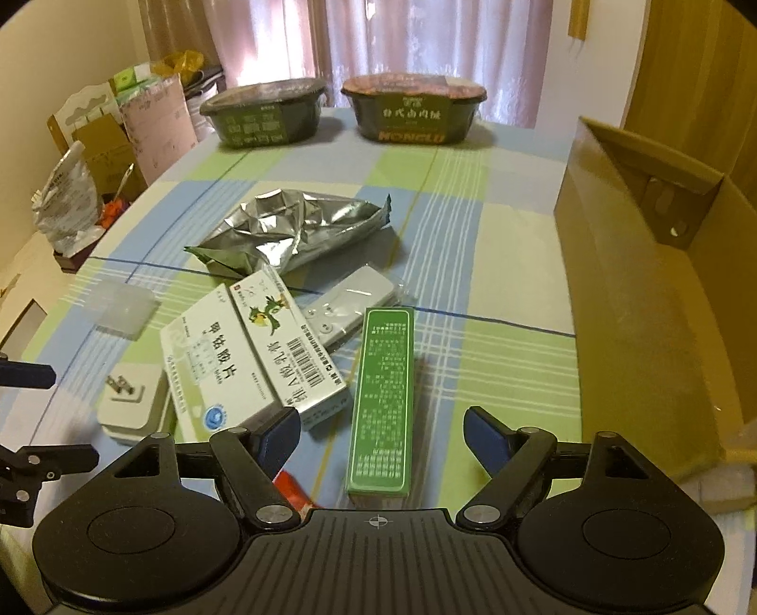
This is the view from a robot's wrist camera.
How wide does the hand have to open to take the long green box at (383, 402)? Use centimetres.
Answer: 3.0
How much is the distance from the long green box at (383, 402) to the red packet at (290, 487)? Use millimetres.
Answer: 79
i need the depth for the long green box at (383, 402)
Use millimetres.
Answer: 179
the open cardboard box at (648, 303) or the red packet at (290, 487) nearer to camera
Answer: open cardboard box
